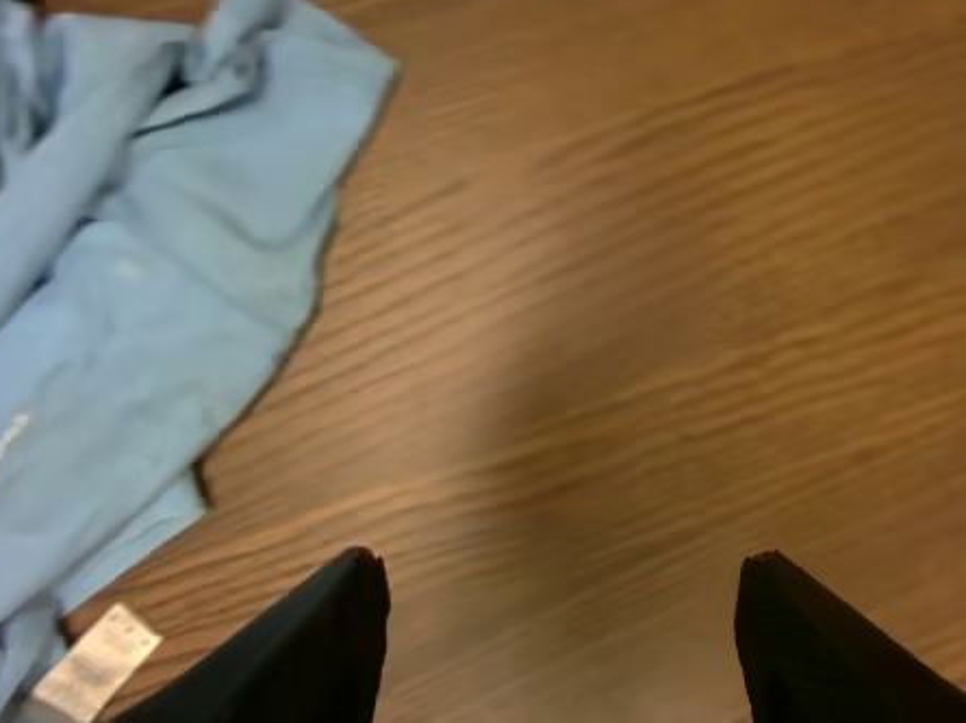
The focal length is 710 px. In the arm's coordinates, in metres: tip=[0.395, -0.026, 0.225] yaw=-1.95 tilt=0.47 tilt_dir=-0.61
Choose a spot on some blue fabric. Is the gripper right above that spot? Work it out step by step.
Blue fabric: at (111, 157)
Spot straight below the gripper: (504, 417)
Offset right in the image ≈ -0.170 m
Offset up in the image ≈ 0.112 m
Image right, in the arm's axes = (cos(yaw), sin(yaw)) = (cos(-1.95), sin(-1.95)) = (-0.370, -0.929)
Image up, in the arm's axes = (-sin(yaw), cos(yaw)) = (0.929, -0.370)
Move = offset right × image right + offset up × image up = -0.170 × (-0.370, -0.929) + 0.112 × (0.929, -0.370) = (0.167, 0.116) m
Target = tip + move = (0.395, -0.026) + (0.167, 0.116) = (0.562, 0.090) m
Distance to move = √(0.167² + 0.116²) = 0.203 m
Lined up (within 0.02 m)? 0.203 ≥ 0.02, so no
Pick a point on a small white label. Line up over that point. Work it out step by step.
Small white label: at (111, 650)
Spot straight below the gripper: (504, 417)
Offset right in the image ≈ -0.172 m
Offset up in the image ≈ -0.103 m
Image right, in the arm's axes = (cos(yaw), sin(yaw)) = (cos(-1.95), sin(-1.95)) = (-0.370, -0.929)
Image up, in the arm's axes = (-sin(yaw), cos(yaw)) = (0.929, -0.370)
Move = offset right × image right + offset up × image up = -0.172 × (-0.370, -0.929) + (-0.103) × (0.929, -0.370) = (-0.032, 0.198) m
Target = tip + move = (0.395, -0.026) + (-0.032, 0.198) = (0.363, 0.172) m
Distance to move = √((-0.032)² + 0.198²) = 0.201 m
Lined up to begin with (within 0.02 m)? 0.201 ≥ 0.02, so no
